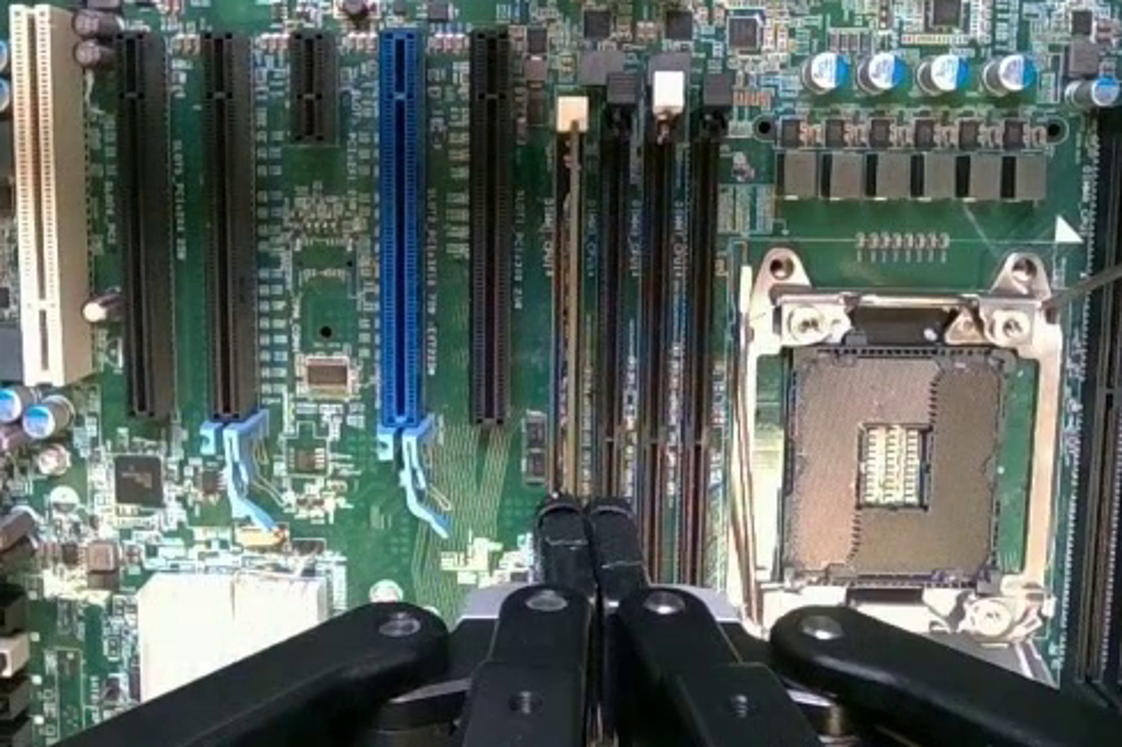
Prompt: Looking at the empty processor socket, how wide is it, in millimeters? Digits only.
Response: 49

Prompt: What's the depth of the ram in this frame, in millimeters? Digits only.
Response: 211

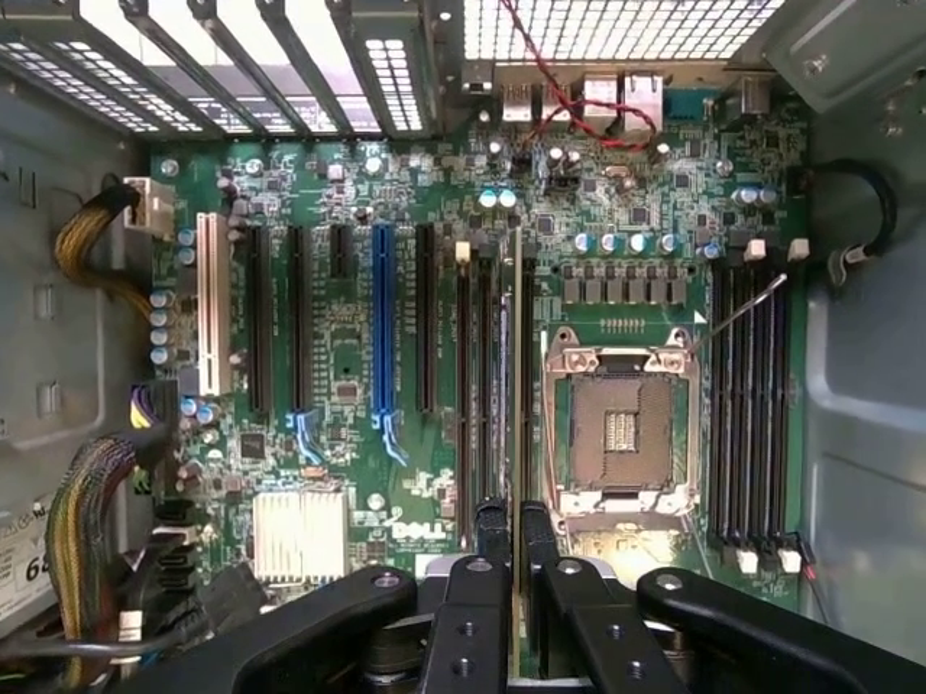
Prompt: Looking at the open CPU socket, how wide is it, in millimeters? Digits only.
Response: 76

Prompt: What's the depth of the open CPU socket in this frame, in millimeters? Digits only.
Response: 278

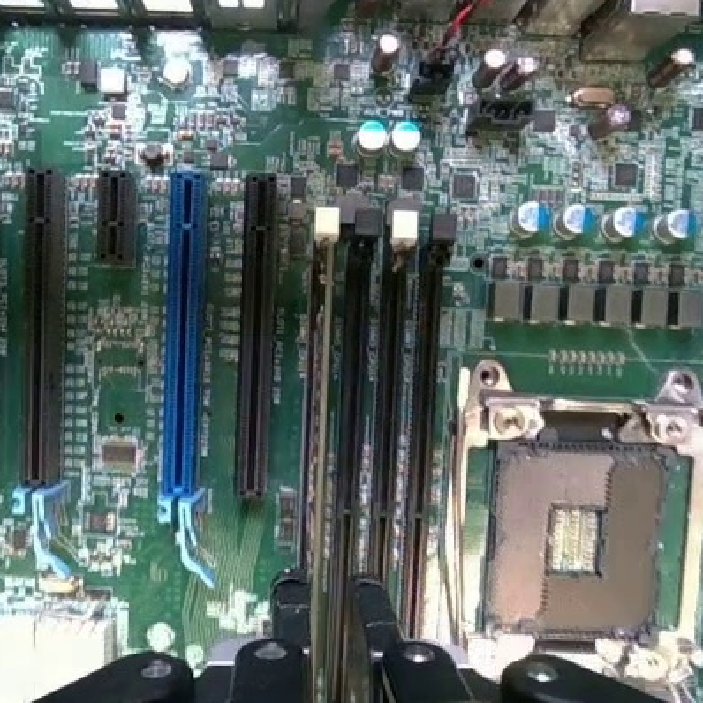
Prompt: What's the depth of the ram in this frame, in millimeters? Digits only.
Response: 200

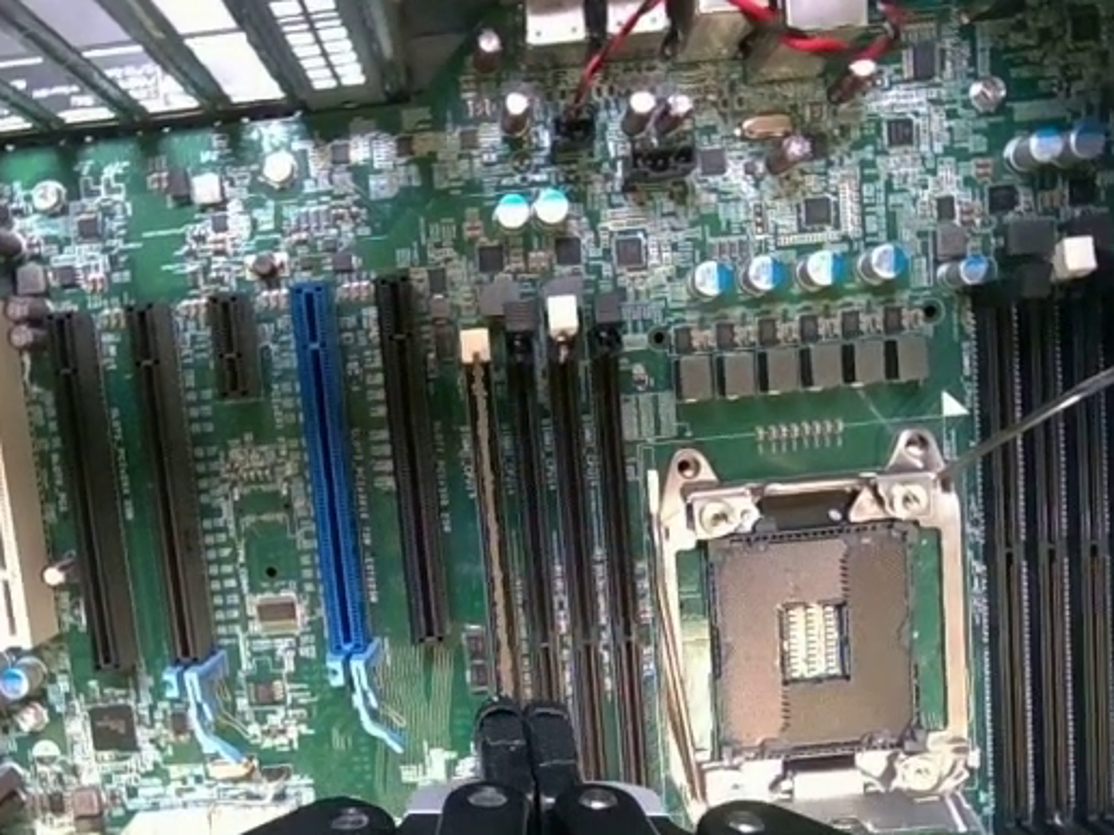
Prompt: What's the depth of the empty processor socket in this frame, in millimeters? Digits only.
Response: 212

